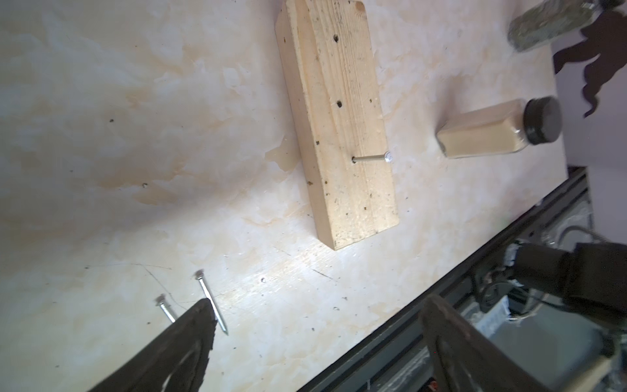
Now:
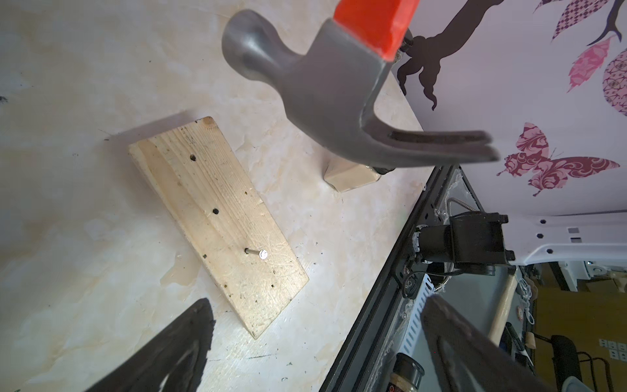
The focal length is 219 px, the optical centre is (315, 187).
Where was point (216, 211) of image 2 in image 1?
[339, 103]
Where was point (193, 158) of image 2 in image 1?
[336, 39]
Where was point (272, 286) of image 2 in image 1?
[365, 209]
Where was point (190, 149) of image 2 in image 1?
[336, 28]
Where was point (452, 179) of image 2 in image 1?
[574, 210]
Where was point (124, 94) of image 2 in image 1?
out of view
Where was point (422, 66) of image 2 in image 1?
[598, 53]
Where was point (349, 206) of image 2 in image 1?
[451, 178]
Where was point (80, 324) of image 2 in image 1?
[199, 156]
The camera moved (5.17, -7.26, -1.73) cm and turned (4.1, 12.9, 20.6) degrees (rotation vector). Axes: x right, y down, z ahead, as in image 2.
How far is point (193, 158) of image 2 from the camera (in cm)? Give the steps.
Match in image 1: (336, 39)
Lens distortion: small, but non-square pixels can throw off triangulation
Depth ≈ 21.1 cm
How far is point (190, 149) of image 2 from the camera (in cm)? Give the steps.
Match in image 1: (336, 28)
Lens distortion: small, but non-square pixels can throw off triangulation
Depth ≈ 21.1 cm
